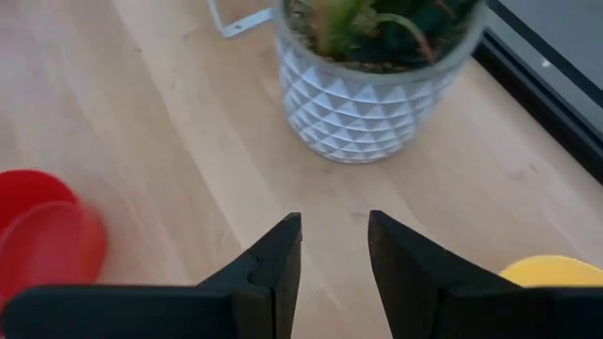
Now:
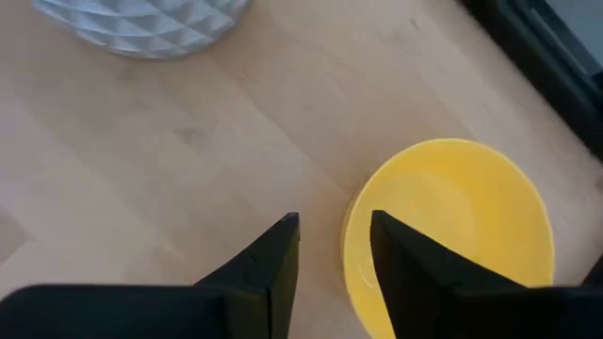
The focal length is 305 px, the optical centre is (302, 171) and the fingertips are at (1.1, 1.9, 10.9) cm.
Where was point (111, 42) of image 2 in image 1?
[324, 139]
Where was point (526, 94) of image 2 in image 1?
out of view
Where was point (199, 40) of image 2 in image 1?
[375, 151]
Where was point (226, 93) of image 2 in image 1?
[385, 191]
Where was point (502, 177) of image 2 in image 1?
out of view
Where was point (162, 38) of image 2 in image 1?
[355, 144]
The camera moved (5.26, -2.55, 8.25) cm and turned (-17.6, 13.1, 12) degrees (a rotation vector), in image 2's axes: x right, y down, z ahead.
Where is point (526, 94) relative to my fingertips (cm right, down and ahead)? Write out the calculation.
Same point in image 1: out of view, so can't triangulate
Depth by eye ≈ 22.0 cm
Right of the camera = (x − centre x) × depth ÷ focal length = (526 − 302) × 22.0 ÷ 305 = 16.2 cm
Down from the camera = (y − centre y) × depth ÷ focal length = (94 − 171) × 22.0 ÷ 305 = -5.6 cm
Offset = (right, down, depth) − fingertips = (16.2, -5.6, 22.0) − (1.1, 1.9, 10.9) = (15.1, -7.5, 11.1) cm
If I closed now, would that point be between the fingertips? no
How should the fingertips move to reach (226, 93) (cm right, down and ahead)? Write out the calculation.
Same point in image 1: (385, 191)
Lens distortion: small
With the camera's turn undone = (385, 191) rotated by (17.6, -13.1, -12) degrees = (307, 86)
Disparity in x = 307 − 226 = 81 px
Pixels from centre = 307 − 302 = 5 px
Depth = (focal length × move right − pixels from centre × move ahead) ÷ disparity = (305 × 5.26 − 5 × 8.25) ÷ 81 = (1604.3 − 41.25) ÷ 81 = 1563.05 ÷ 81 = 19.3 cm
Right of the camera = (x − centre x) × depth ÷ focal length = (226 − 302) × 19.3 ÷ 305 = -4.8 cm
Down from the camera = (y − centre y) × depth ÷ focal length = (93 − 171) × 19.3 ÷ 305 = -4.9 cm
Offset = (right, down, depth) − fingertips = (-4.8, -4.9, 19.3) − (1.1, 1.9, 10.9) = (-5.9, -6.8, 8.4) cm
If I closed now, would that point be between the fingertips? no
